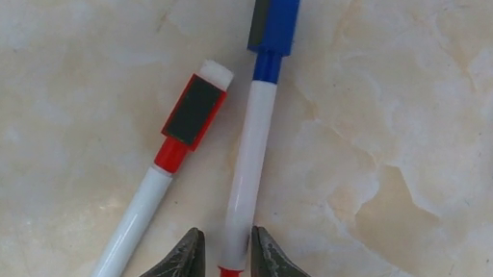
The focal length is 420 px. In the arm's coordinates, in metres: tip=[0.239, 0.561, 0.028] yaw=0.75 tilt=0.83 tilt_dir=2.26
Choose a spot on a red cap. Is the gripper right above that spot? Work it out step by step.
Red cap: pixel (228, 275)
Spot straight below the gripper: (228, 237)
Error right in the image ≈ 0.000 m
Error up in the image ≈ -0.015 m
Image right, in the arm's axes = (cos(yaw), sin(yaw)) = (cos(0.75), sin(0.75)) = (0.732, 0.682)
Image up, in the arm's axes = (-sin(yaw), cos(yaw)) = (-0.682, 0.732)
Move = error right · image right + error up · image up = 0.000 · (0.732, 0.682) + (-0.015) · (-0.682, 0.732) = (0.010, -0.011) m
Target = tip + move = (0.239, 0.561) + (0.010, -0.011) = (0.249, 0.550) m
Length of the move = √(0.010² + (-0.011)²) = 0.015 m
Lined up (within 0.02 m)? 0.015 < 0.02, so yes
